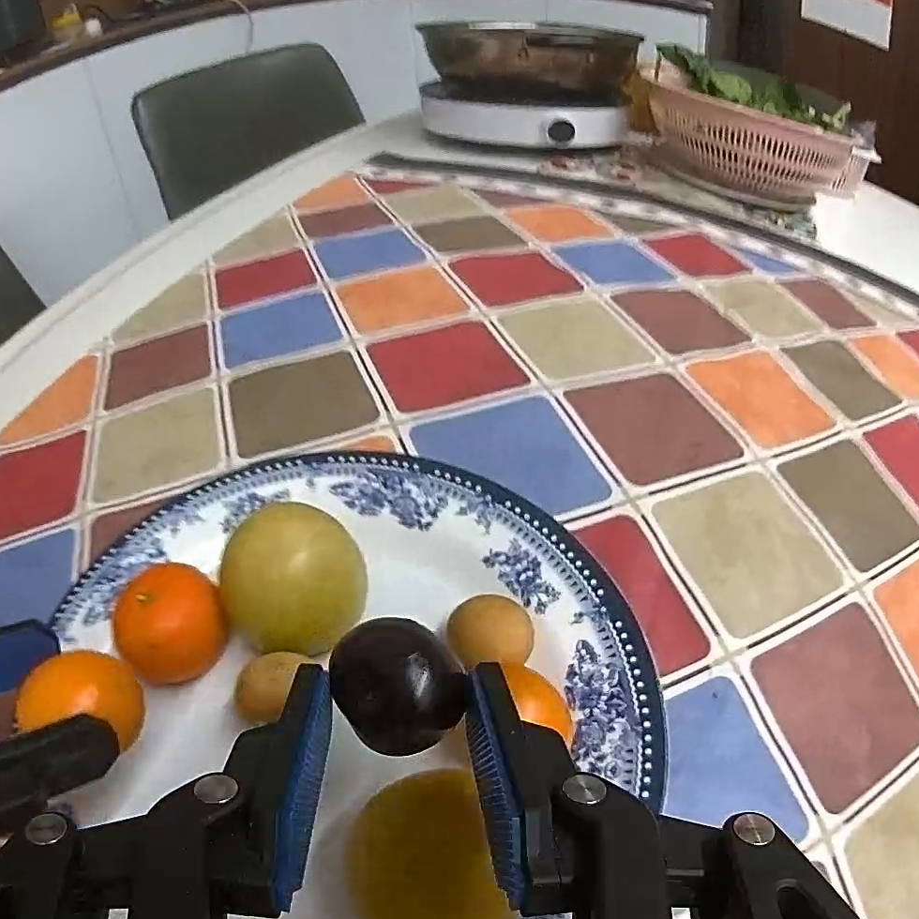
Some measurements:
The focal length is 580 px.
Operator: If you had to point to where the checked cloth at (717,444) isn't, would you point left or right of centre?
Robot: Left
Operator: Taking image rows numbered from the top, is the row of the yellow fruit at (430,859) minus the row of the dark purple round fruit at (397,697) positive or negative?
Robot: Positive
